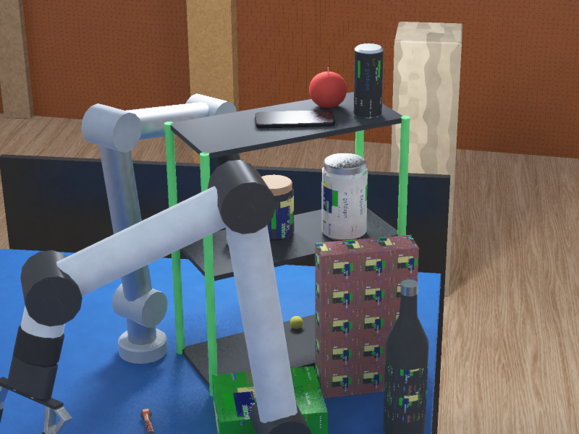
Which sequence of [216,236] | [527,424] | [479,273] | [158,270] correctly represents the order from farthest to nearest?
[479,273], [527,424], [158,270], [216,236]

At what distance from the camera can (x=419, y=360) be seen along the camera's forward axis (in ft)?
6.95

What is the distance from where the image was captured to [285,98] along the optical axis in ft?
17.37

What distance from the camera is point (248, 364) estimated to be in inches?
94.74

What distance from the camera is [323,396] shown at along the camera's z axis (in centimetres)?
230.8

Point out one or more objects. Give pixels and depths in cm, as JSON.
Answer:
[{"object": "can", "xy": [368, 81], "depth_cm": 223.8}, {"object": "phone", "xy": [294, 118], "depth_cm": 225.5}]

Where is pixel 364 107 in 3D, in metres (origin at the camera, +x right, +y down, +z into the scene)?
(0.140, -0.205, 2.260)

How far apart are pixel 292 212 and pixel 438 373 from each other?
92.3 centimetres

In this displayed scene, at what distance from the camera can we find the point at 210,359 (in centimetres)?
228.7

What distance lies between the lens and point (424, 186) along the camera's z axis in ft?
9.46

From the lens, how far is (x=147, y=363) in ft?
7.96

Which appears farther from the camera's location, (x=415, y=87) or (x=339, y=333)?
(x=415, y=87)

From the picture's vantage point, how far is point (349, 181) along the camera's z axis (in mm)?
2298

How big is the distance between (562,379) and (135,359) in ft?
5.18

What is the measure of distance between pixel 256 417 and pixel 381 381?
13.98 inches

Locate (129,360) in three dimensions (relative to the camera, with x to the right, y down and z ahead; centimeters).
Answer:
(-32.0, 28.8, 242.6)

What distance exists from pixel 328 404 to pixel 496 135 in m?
3.04

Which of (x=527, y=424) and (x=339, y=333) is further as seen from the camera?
(x=527, y=424)
